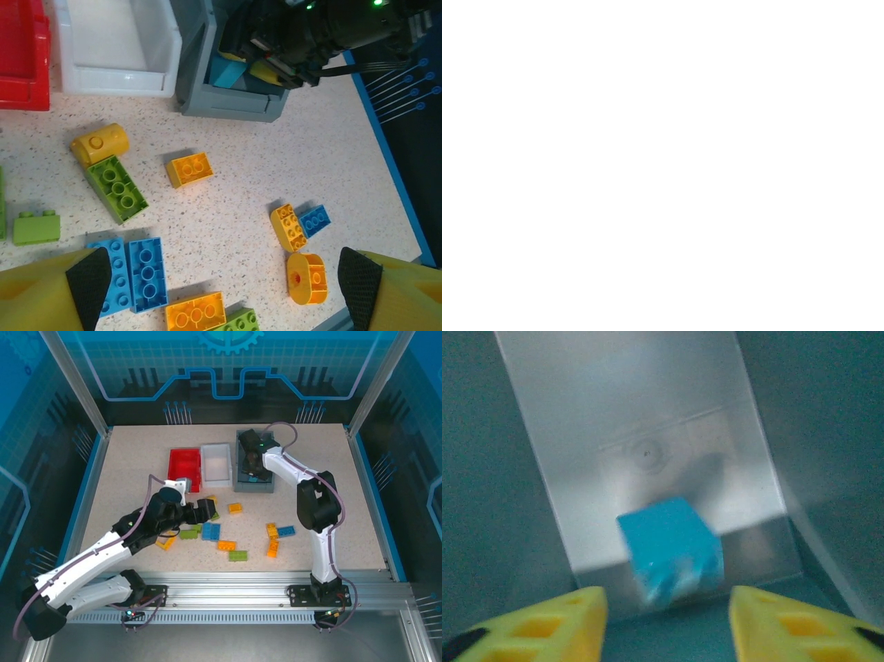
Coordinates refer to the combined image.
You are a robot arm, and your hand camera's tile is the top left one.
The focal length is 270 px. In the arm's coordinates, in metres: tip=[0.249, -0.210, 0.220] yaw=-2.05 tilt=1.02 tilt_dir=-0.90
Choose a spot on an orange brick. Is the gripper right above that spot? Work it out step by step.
Orange brick: pixel (194, 313)
Going straight down, the gripper lands at: (103, 275)
Gap right in the image: about 0.090 m
Gap up in the image: about -0.033 m
Image right, in the arm's axes = (cos(yaw), sin(yaw)) = (cos(-2.05), sin(-2.05)) = (-0.461, -0.887)
Image up, in the arm's axes = (-sin(yaw), cos(yaw)) = (0.887, -0.461)
Move = gap right * image right + gap up * image up = 0.090 * (-0.461, -0.887) + (-0.033) * (0.887, -0.461) = (-0.071, -0.065) m
Target = tip + move = (0.249, -0.210) + (-0.071, -0.065) = (0.178, -0.275) m
Distance to move = sqrt((-0.071)^2 + (-0.065)^2) = 0.096 m
Lined up (within 0.02 m)? 0.096 >= 0.02, so no
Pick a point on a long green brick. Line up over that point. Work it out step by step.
Long green brick: pixel (115, 188)
Going straight down, the gripper lands at: (103, 275)
Gap right in the image: about -0.006 m (as if seen from straight overhead; perspective puts the point's pixel right of the landing spot)
Gap up in the image: about 0.081 m
Image right, in the arm's axes = (cos(yaw), sin(yaw)) = (cos(-2.05), sin(-2.05)) = (-0.461, -0.887)
Image up, in the arm's axes = (-sin(yaw), cos(yaw)) = (0.887, -0.461)
Move = gap right * image right + gap up * image up = -0.006 * (-0.461, -0.887) + 0.081 * (0.887, -0.461) = (0.075, -0.032) m
Target = tip + move = (0.249, -0.210) + (0.075, -0.032) = (0.324, -0.242) m
Distance to move = sqrt(0.075^2 + (-0.032)^2) = 0.082 m
Lined up before moving (within 0.02 m)? 0.082 >= 0.02, so no
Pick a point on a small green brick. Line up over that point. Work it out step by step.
Small green brick: pixel (36, 227)
Going straight down, the gripper lands at: (103, 275)
Gap right in the image: about -0.063 m
Gap up in the image: about 0.033 m
Image right, in the arm's axes = (cos(yaw), sin(yaw)) = (cos(-2.05), sin(-2.05)) = (-0.461, -0.887)
Image up, in the arm's axes = (-sin(yaw), cos(yaw)) = (0.887, -0.461)
Move = gap right * image right + gap up * image up = -0.063 * (-0.461, -0.887) + 0.033 * (0.887, -0.461) = (0.058, 0.041) m
Target = tip + move = (0.249, -0.210) + (0.058, 0.041) = (0.307, -0.169) m
Distance to move = sqrt(0.058^2 + 0.041^2) = 0.071 m
Lined up before moving (within 0.02 m)? 0.071 >= 0.02, so no
